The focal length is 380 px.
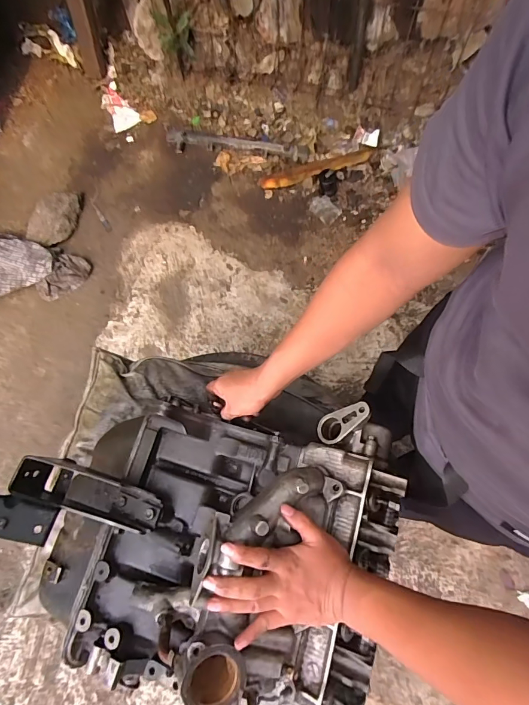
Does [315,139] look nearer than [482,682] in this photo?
No

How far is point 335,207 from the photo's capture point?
4.659ft

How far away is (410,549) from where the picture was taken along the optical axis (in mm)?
1202

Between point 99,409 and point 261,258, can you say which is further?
point 261,258

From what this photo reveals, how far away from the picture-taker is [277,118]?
1.490 meters

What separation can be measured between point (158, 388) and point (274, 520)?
379 millimetres

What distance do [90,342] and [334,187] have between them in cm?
105.2

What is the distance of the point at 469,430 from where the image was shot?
12.51 inches

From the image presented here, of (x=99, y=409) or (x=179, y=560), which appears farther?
(x=99, y=409)

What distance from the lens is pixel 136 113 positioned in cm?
156.4

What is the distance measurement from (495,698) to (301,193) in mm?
1458

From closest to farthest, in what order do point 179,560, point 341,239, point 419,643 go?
point 419,643
point 179,560
point 341,239

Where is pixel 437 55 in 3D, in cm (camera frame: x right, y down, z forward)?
(55.5, -95.5, 123.3)

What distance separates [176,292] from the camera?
4.550 ft

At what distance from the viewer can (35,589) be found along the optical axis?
657 mm

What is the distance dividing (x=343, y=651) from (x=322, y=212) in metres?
1.322

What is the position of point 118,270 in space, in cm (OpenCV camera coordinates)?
(-53.0, -29.7, 139.6)

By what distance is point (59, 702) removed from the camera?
106.6 centimetres

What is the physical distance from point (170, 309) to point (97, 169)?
2.165 feet

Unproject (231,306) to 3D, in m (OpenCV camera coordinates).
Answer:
(-0.117, -0.166, 1.377)

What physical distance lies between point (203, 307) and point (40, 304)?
1.887 ft

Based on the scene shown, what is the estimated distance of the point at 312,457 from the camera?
0.510 meters

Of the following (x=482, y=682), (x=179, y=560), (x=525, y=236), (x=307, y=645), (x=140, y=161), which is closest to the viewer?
(x=525, y=236)
